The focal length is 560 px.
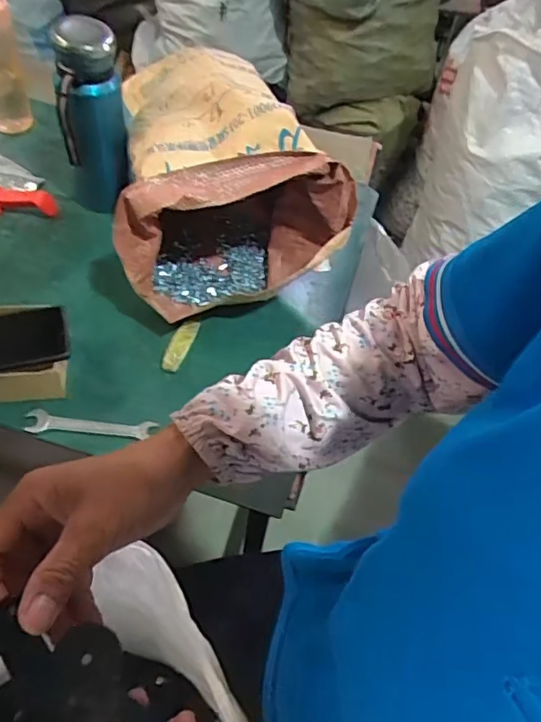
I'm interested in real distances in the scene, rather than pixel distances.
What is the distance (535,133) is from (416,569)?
3.819ft

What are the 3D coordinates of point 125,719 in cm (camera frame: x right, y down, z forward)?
(-7.6, 18.9, 29.5)

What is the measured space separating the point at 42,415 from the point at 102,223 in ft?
0.985

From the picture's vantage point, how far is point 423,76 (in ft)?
6.097

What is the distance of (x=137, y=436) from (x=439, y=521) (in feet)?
1.371

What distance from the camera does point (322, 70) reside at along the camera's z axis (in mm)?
1526

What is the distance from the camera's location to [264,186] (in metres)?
0.598

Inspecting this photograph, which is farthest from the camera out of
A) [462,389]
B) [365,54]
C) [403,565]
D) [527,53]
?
[365,54]

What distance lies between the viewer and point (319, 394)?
35.5 cm

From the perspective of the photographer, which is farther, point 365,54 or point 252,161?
point 365,54

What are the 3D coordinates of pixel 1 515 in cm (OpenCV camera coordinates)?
(-14.0, 8.1, 29.2)

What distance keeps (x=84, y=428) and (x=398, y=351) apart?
0.369m

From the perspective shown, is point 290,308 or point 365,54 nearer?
point 290,308

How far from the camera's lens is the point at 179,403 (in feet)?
2.094

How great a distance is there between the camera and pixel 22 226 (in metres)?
0.714

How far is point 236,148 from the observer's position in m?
0.637

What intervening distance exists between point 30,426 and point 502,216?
1252 mm

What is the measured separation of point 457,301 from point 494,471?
0.364 feet

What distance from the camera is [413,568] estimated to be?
25.3 cm

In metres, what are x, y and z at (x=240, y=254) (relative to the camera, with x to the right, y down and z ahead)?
(-0.041, -0.149, 0.785)

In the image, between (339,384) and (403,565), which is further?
(339,384)

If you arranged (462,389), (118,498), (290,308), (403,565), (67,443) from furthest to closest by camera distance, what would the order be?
(290,308) > (67,443) > (462,389) > (118,498) > (403,565)

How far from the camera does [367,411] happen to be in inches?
14.64
